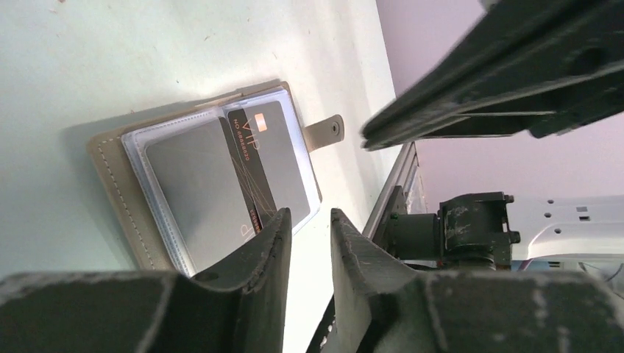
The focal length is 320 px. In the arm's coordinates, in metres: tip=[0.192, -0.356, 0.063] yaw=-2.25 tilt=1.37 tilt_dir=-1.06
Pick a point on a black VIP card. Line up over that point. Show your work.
Black VIP card: pixel (246, 158)
Going straight down, the gripper lands at: (232, 221)
Error right in the image: about 0.006 m
Error up in the image: about 0.037 m
Image right, in the arm's axes = (cos(yaw), sin(yaw)) = (cos(-2.25), sin(-2.25)) = (-0.628, -0.778)
Image up, in the arm's axes = (-sin(yaw), cos(yaw)) = (0.778, -0.628)
Move = error right * image right + error up * image up = 0.006 * (-0.628, -0.778) + 0.037 * (0.778, -0.628) = (0.025, -0.028) m
Target = tip + move = (0.192, -0.356) + (0.025, -0.028) = (0.217, -0.384) m
Distance to move = sqrt(0.025^2 + (-0.028)^2) = 0.038 m
Already lined up (within 0.02 m)? 0.038 >= 0.02, so no
